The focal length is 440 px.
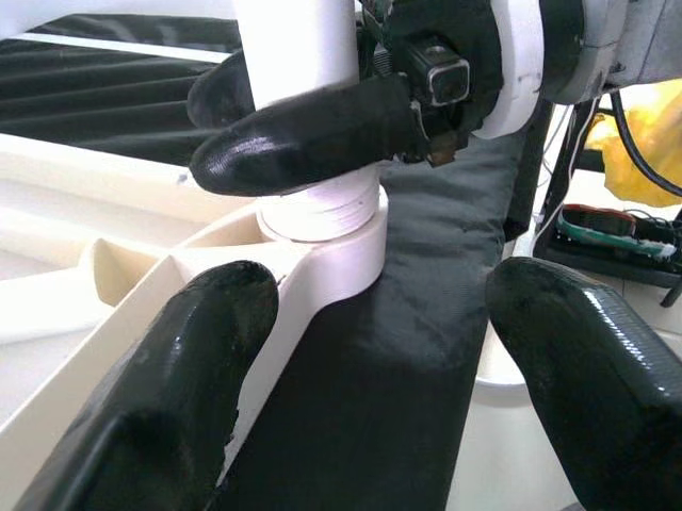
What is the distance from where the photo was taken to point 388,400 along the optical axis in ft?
0.533

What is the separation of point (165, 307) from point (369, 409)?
104mm

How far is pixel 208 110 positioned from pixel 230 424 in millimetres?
123

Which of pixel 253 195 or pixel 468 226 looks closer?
pixel 253 195

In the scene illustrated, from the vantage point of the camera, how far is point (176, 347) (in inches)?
2.53

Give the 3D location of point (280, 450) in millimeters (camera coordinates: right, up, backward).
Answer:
(-23, -69, -152)

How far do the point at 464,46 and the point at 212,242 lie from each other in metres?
0.112

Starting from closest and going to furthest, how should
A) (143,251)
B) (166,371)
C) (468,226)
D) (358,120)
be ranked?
(166,371), (358,120), (143,251), (468,226)

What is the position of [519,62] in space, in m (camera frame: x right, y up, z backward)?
(0.048, 0.053, -0.120)

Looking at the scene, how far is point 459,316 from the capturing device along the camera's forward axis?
0.187m

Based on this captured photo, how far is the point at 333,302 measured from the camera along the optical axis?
19.8 centimetres

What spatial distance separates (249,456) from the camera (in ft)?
0.496

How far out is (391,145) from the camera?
0.407 ft

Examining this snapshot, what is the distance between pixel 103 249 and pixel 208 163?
0.260 feet

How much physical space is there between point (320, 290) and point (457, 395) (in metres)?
0.069

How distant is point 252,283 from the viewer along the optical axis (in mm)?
92

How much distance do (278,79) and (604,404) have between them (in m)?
0.107

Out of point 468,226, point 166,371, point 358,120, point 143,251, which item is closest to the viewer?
point 166,371

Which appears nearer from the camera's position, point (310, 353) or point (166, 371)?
point (166, 371)

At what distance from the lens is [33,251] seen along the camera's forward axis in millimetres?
216

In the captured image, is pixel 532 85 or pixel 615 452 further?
pixel 532 85

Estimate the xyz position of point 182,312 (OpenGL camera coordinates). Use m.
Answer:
(-0.027, -0.010, -0.073)

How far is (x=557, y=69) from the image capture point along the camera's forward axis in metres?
0.132
